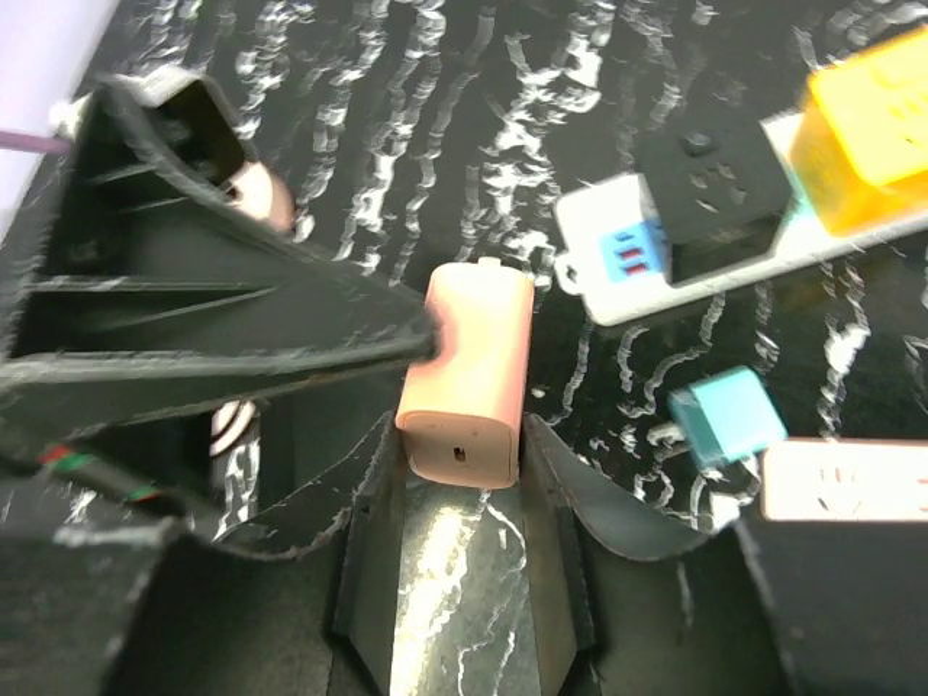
Cropping away the half of the image with the black cube at (719, 192), which half would be kept, left or right?
left
Rotate the picture so its right edge becomes the top. Is the yellow cube at (859, 155) now above or below the black cube at (719, 192)?
above
